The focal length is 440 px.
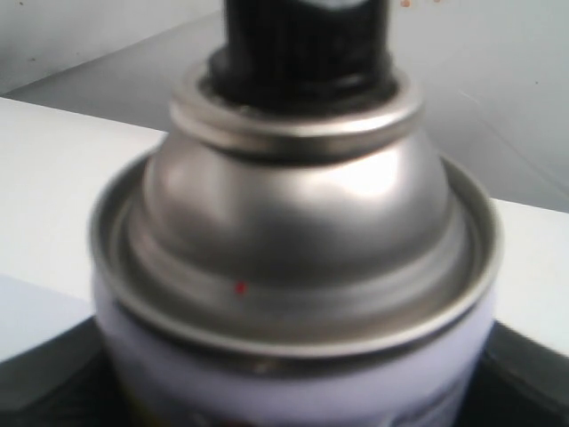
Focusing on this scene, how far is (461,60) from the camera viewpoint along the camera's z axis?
367 mm

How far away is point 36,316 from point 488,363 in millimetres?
232

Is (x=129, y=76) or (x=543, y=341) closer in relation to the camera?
(x=543, y=341)

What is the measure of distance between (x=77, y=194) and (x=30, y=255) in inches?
2.62

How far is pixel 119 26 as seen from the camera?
476mm

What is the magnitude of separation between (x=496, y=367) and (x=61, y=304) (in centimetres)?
23.1

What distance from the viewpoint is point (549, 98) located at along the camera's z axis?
362 mm

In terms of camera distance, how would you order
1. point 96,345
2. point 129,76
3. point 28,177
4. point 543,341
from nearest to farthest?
point 96,345 < point 543,341 < point 28,177 < point 129,76

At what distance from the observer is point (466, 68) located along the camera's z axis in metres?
0.370

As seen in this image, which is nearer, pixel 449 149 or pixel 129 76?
pixel 449 149

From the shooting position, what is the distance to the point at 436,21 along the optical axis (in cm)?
35.7

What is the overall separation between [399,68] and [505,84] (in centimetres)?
8.8

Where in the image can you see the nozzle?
(306, 40)

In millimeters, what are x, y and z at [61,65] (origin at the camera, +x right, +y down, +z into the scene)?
(-269, -157, 535)

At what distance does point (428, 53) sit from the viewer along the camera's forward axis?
37.3cm

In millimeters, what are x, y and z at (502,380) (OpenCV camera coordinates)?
(36, 30, 72)

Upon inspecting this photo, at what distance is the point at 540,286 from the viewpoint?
0.262m

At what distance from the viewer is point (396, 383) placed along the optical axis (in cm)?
6.1
